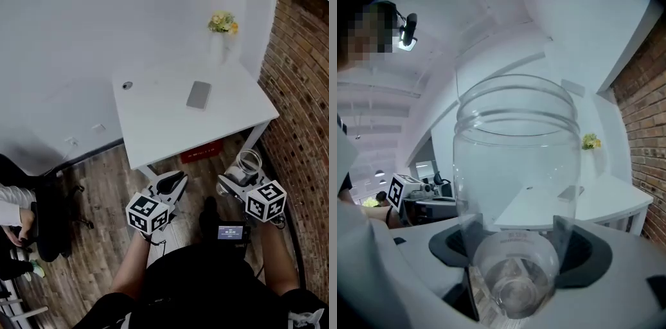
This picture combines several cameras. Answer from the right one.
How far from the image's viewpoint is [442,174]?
1802mm

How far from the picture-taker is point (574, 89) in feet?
1.84

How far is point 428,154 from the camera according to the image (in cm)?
253.0

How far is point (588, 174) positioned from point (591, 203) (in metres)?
0.39

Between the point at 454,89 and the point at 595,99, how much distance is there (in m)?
1.79

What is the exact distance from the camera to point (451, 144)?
4.947 feet

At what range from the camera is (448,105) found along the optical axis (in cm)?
138.0

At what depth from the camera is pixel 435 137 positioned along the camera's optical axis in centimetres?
176.1

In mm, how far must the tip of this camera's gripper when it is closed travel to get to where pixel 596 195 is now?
568

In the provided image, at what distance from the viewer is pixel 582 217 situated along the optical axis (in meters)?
0.28

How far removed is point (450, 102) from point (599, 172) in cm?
205.0

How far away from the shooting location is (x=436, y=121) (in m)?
1.64

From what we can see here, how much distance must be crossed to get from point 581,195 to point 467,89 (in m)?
1.71

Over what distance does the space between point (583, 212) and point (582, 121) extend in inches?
30.27

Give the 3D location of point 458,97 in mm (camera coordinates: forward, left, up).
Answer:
(1242, 654, 962)

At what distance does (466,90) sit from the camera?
1157 millimetres

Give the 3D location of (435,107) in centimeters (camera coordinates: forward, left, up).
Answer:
(159.9, 131.3, 109.8)

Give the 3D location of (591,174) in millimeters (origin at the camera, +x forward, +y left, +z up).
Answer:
(562, -693, -73)

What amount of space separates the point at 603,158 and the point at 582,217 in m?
0.58
